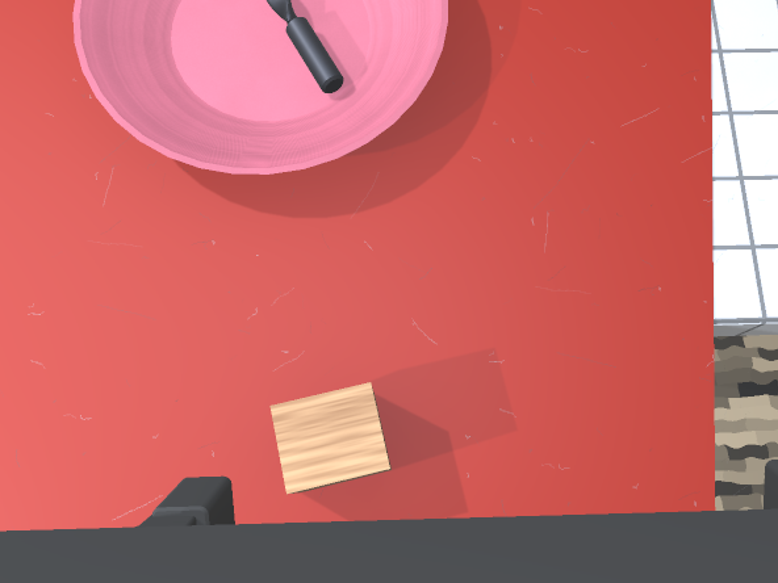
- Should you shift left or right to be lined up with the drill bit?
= left
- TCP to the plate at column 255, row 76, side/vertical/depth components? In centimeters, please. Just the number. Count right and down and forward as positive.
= -9.8, -12.3, 20.8
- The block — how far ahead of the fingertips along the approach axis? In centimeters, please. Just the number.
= 11.5
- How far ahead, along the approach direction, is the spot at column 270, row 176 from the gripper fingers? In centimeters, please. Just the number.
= 19.2
